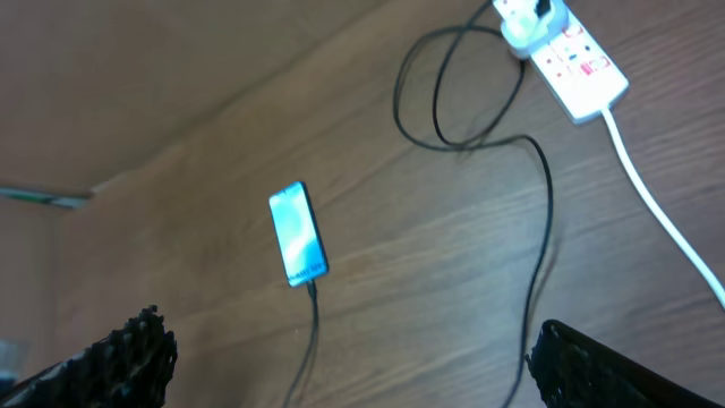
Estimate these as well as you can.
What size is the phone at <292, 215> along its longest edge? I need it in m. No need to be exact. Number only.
0.16
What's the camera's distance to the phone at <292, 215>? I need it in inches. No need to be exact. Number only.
23
